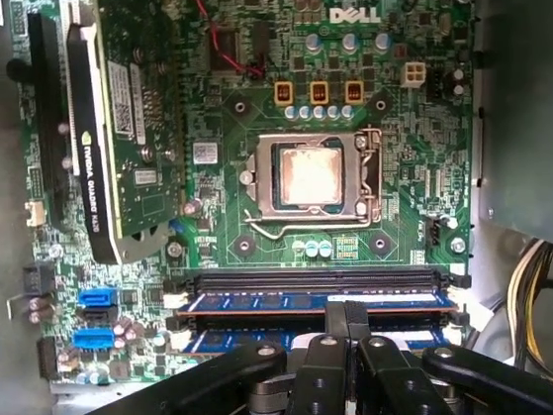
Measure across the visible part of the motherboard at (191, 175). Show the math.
Actual size ≈ 24.3 cm
Opposite edges: (27, 175), (469, 175)
Apparent size = 469 - 27 = 442 px
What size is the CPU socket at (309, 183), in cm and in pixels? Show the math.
Actual size ≈ 7.3 cm
Opposite edges: (246, 187), (380, 180)
Apparent size = √((380 - 246)² + (187 - 180)²) = 134 px
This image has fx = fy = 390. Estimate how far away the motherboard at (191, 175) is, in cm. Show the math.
Distance = focal length × actual size / apparent size = 390 × 24.3 / 442 = 21.4 cm
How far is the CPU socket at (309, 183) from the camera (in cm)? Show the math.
Distance = focal length × actual size / apparent size = 390 × 7.3 / 134 = 21.2 cm
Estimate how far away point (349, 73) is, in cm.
20.6
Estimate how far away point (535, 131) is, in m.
0.167
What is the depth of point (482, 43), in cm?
21.2
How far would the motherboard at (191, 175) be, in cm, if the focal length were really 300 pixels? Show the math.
Distance = focal length × actual size / apparent size = 300 × 24.3 / 442 = 16.5 cm
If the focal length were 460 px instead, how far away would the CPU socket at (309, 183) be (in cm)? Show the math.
Distance = focal length × actual size / apparent size = 460 × 7.3 / 134 = 25.1 cm
